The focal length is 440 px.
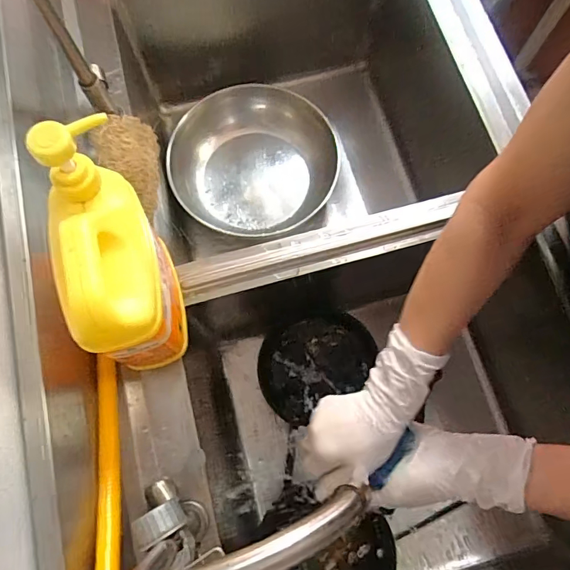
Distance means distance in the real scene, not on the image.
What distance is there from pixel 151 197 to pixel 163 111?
47.3 centimetres

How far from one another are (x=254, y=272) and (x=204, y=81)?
1.897 ft

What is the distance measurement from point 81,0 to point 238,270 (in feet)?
1.674

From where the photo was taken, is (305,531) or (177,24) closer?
(305,531)

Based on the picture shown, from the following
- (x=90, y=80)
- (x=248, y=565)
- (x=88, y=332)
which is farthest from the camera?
(x=90, y=80)

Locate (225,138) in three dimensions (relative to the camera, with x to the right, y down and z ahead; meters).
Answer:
(-0.120, -0.295, 0.882)

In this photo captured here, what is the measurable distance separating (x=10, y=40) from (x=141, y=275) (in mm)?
427

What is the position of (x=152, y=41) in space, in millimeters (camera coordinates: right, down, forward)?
(-237, -435, 785)

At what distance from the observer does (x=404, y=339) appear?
422mm

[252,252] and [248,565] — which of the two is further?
[252,252]

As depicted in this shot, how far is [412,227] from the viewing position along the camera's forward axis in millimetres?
541

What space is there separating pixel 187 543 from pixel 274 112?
754 mm

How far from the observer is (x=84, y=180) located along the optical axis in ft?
1.072

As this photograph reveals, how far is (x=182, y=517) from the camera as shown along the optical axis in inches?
14.38

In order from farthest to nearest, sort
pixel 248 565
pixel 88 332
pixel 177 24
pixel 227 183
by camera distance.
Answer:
pixel 227 183
pixel 177 24
pixel 88 332
pixel 248 565

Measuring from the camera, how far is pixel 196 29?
31.27 inches

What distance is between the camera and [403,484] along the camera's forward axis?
42.1 centimetres

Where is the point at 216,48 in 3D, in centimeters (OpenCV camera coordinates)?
(-13.3, -46.0, 85.5)

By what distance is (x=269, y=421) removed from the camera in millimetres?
748

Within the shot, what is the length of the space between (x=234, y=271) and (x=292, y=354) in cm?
25.1

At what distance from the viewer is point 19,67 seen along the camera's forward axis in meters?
0.550

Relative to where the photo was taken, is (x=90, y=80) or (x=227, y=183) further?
(x=227, y=183)

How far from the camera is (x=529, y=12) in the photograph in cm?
120.3
